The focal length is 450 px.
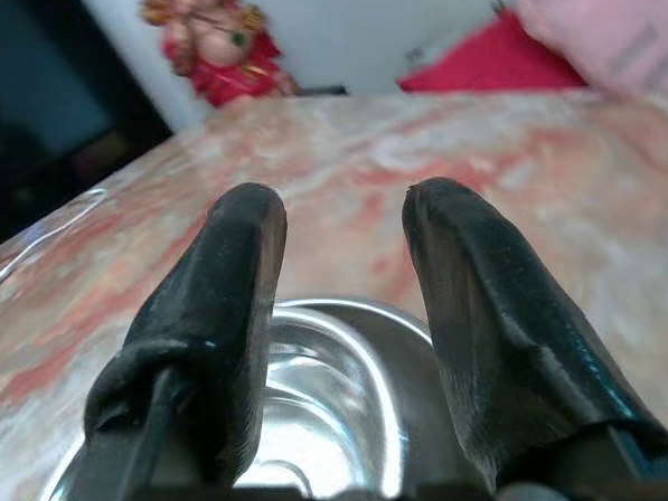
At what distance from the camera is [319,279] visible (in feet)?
0.926

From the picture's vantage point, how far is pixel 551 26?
0.680 metres

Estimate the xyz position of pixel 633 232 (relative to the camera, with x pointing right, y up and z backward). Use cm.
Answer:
(14.4, 0.9, -21.8)

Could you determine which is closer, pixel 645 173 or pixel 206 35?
pixel 645 173

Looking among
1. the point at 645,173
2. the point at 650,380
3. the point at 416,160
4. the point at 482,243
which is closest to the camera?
the point at 482,243

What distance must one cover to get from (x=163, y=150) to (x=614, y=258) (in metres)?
0.691

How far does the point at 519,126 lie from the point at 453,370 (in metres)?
0.309

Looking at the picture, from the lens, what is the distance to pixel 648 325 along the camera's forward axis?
17.8cm

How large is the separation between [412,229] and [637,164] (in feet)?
0.727

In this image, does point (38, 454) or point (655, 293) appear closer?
point (655, 293)

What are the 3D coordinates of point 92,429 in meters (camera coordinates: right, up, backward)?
(-0.036, -0.027, -0.067)

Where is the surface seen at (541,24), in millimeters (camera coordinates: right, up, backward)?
(321, 351, -693)

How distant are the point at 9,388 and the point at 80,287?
12.2 cm

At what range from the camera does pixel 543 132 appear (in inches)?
12.52

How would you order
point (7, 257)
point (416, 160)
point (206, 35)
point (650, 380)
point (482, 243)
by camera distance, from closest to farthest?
point (482, 243) → point (650, 380) → point (416, 160) → point (7, 257) → point (206, 35)

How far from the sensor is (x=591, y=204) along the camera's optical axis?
244 millimetres

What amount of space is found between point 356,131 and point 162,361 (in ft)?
1.389

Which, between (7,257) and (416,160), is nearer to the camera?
(416,160)

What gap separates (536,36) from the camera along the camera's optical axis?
72.4cm

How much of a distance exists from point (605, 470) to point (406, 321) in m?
0.127

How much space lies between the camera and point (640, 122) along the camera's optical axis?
28.3 cm

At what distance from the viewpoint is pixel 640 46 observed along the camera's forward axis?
614 mm

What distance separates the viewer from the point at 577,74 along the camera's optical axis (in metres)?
0.712
